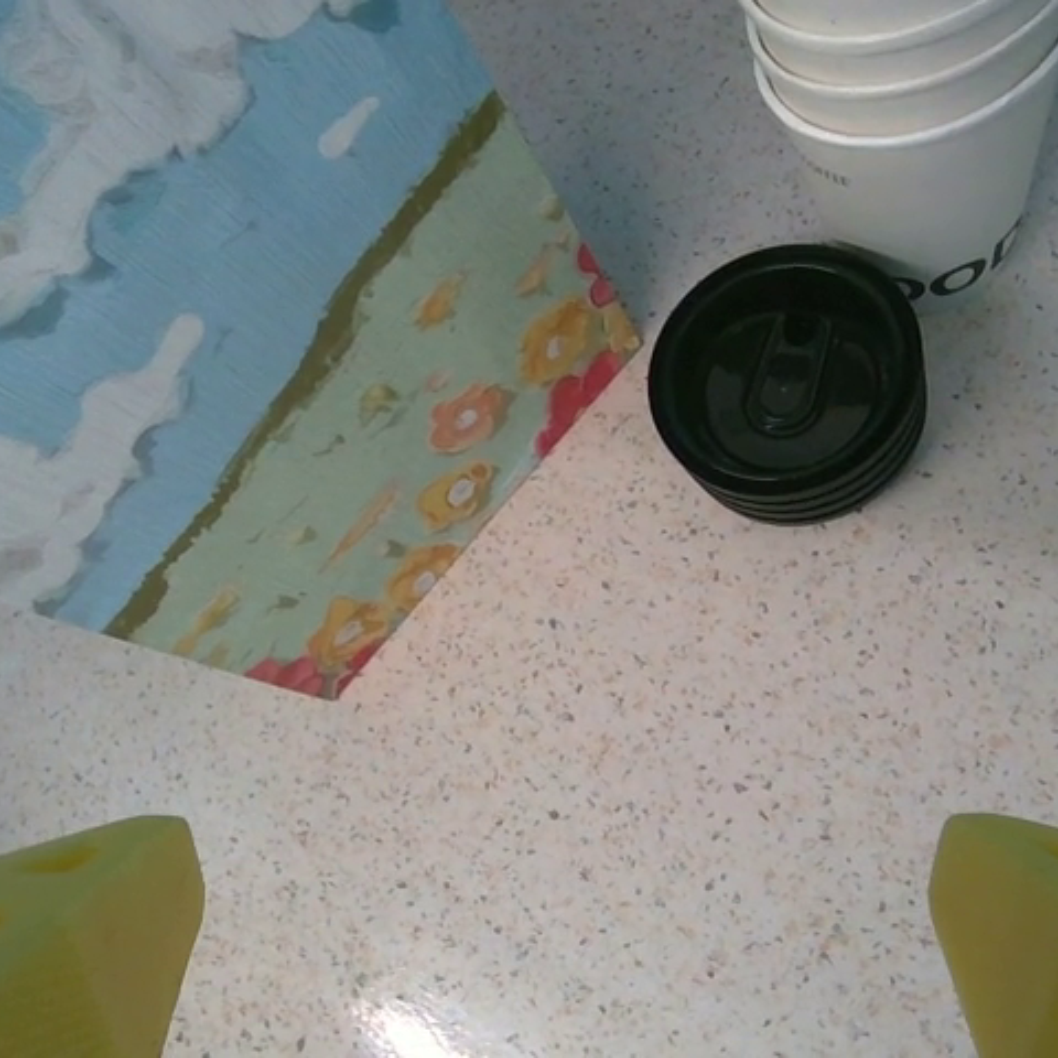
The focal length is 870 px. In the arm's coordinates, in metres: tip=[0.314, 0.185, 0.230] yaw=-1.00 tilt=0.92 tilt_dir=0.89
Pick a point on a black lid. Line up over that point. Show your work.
Black lid: at (790, 402)
Spot straight below the gripper: (823, 882)
Gap right in the image: about 0.013 m (measured parallel to the ground, though from here the point appears left of the landing spot)
Gap up in the image: about 0.154 m
Image right, in the arm's axes = (cos(yaw), sin(yaw)) = (cos(-1.00), sin(-1.00)) = (0.540, -0.841)
Image up, in the arm's axes = (-sin(yaw), cos(yaw)) = (0.841, 0.540)
Move = gap right * image right + gap up * image up = 0.013 * (0.540, -0.841) + 0.154 * (0.841, 0.540) = (0.137, 0.072) m
Goal = tip + move = (0.314, 0.185) + (0.137, 0.072) = (0.451, 0.257) m
Distance to move = sqrt(0.137^2 + 0.072^2) = 0.155 m
Lined up before moving (within 0.02 m)? 0.155 >= 0.02, so no
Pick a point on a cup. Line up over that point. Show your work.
Cup: at (931, 199)
Spot straight below the gripper: (823, 882)
Gap right in the image: about 0.066 m
Gap up in the image: about 0.189 m
Image right, in the arm's axes = (cos(yaw), sin(yaw)) = (cos(-1.00), sin(-1.00)) = (0.540, -0.841)
Image up, in the arm's axes = (-sin(yaw), cos(yaw)) = (0.841, 0.540)
Move = gap right * image right + gap up * image up = 0.066 * (0.540, -0.841) + 0.189 * (0.841, 0.540) = (0.195, 0.047) m
Goal = tip + move = (0.314, 0.185) + (0.195, 0.047) = (0.509, 0.232) m
Distance to move = sqrt(0.195^2 + 0.047^2) = 0.201 m
Lined up before moving (within 0.02 m)? 0.201 >= 0.02, so no
